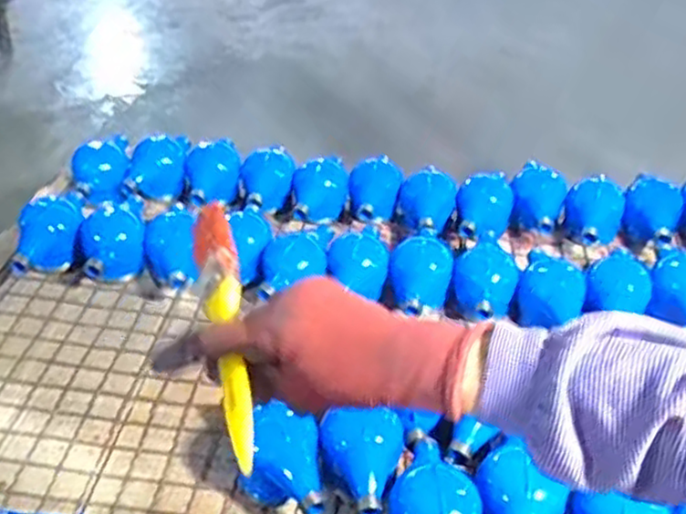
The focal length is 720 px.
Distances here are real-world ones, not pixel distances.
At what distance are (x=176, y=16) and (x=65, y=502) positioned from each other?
5.810ft

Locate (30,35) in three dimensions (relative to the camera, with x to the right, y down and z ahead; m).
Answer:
(-0.914, -0.647, 2.112)

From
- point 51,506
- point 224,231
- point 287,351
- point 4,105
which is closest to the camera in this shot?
point 287,351

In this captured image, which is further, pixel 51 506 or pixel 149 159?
pixel 149 159

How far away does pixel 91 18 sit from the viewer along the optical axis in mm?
2180

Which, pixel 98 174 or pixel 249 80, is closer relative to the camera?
pixel 98 174

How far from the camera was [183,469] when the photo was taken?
2.461 ft

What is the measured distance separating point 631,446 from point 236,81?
1617 millimetres

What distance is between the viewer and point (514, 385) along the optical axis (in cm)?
39.2

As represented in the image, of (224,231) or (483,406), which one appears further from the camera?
(224,231)

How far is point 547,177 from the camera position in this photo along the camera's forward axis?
1.053 meters

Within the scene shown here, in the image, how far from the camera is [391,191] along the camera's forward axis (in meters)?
1.080

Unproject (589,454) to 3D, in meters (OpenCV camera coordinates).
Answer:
(0.128, 0.102, 0.375)

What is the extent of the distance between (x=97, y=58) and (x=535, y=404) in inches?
77.63

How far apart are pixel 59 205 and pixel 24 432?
315 mm

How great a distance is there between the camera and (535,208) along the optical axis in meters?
1.070

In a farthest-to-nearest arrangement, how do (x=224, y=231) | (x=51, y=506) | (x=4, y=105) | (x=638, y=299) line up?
(x=4, y=105) → (x=638, y=299) → (x=51, y=506) → (x=224, y=231)

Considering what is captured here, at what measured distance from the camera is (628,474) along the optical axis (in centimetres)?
36.5

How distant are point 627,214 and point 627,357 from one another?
69.3cm

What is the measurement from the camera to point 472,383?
0.399 metres

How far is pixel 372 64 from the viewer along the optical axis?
1.783m

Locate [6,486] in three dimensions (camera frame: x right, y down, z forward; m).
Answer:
(-0.340, 0.232, 0.729)

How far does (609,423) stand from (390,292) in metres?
0.578
